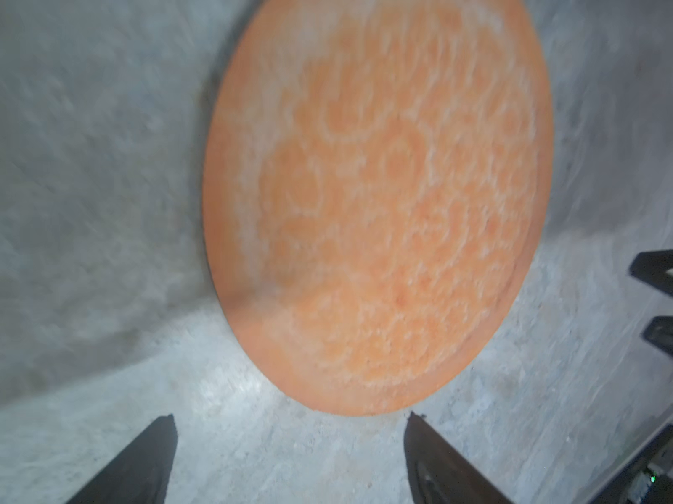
[request] In the camera's picture, would you move the gripper up or down to point at the orange coaster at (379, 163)?
[reply] Up
[request] In this picture, the orange coaster is left of the gripper or right?
[reply] Right
[request] What is the depth gap between the gripper fingertips and the orange coaster, along the approach direction only (inches)?
[reply] 3.0 inches
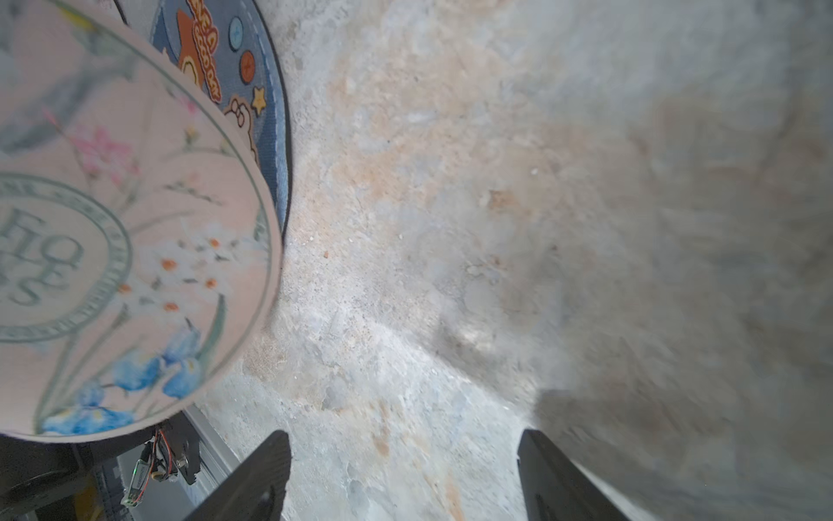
[request] In the camera's picture, would you move the gripper up or down to point at the cartoon coaster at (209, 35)?
[reply] Up
[request] In this picture, the cartoon coaster is left of the gripper or right?
[reply] Left
[request] What is the depth gap between the gripper fingertips and the cartoon coaster, along the approach direction only (inches)?
[reply] 5.7 inches
